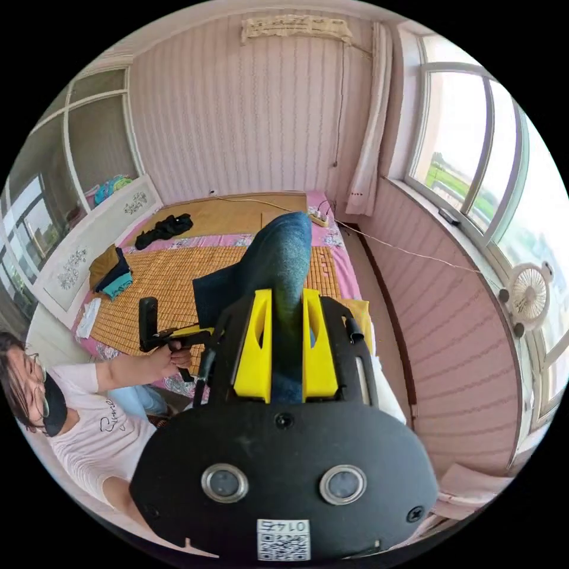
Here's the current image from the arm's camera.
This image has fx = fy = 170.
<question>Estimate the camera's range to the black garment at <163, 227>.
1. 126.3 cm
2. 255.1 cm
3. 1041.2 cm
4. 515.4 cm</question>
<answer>1</answer>
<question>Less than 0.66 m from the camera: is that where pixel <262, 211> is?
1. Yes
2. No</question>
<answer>2</answer>
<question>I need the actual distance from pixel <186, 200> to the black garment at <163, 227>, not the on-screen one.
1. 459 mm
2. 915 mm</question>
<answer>2</answer>
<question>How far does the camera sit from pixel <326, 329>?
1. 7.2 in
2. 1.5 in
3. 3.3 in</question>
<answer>3</answer>
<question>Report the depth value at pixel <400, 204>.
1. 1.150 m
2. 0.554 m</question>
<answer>1</answer>
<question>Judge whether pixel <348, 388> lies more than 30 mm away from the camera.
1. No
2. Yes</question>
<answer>2</answer>
